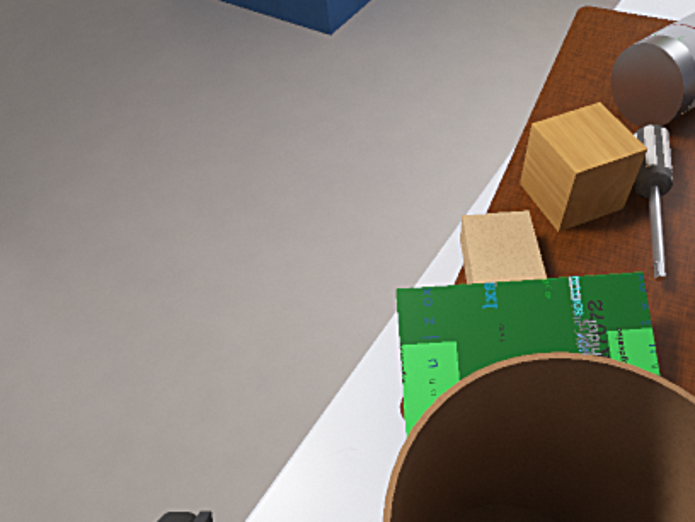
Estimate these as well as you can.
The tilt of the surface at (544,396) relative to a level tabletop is 90 deg.
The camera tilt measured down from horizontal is 50 deg.
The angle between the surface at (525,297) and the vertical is 68 deg.
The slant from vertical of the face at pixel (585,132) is 90 deg.
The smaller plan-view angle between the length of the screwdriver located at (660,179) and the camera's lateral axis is 76 deg.
